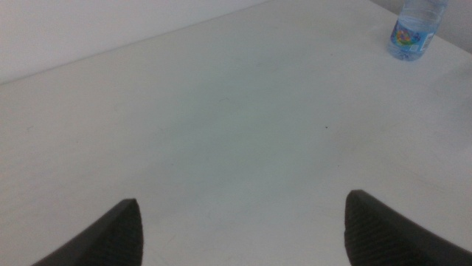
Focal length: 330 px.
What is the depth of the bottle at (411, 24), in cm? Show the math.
Physical span ≈ 6.3 cm
Endpoints: (397, 19), (434, 34)
Span in pixels = √((434 − 397)² + (34 − 19)²) = 40 px
Distance = focal length × physical span / span in pixels = 330 × 6.3 / 40 = 52.0 cm
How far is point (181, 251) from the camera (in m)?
0.357
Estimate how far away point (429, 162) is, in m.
0.442
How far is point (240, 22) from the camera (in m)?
0.698
